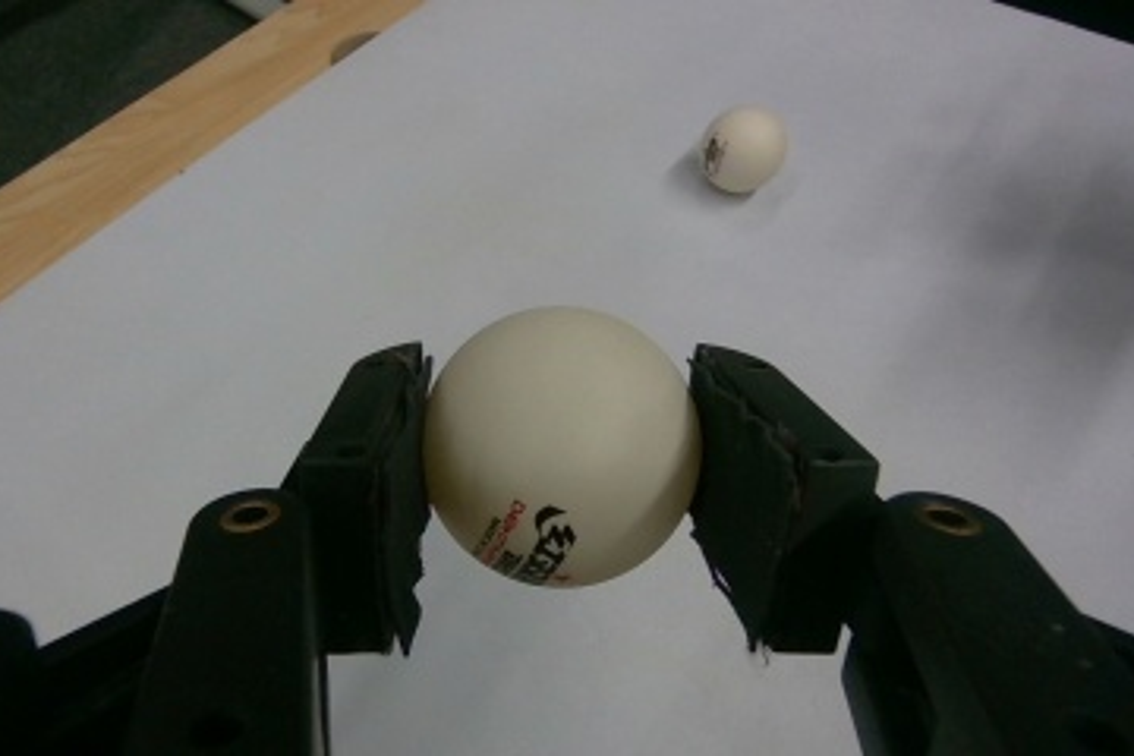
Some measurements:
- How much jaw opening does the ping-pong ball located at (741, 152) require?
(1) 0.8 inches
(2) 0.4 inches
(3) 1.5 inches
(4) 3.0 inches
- (3) 1.5 inches
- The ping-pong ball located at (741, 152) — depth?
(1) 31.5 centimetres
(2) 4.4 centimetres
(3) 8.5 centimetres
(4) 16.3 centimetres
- (1) 31.5 centimetres
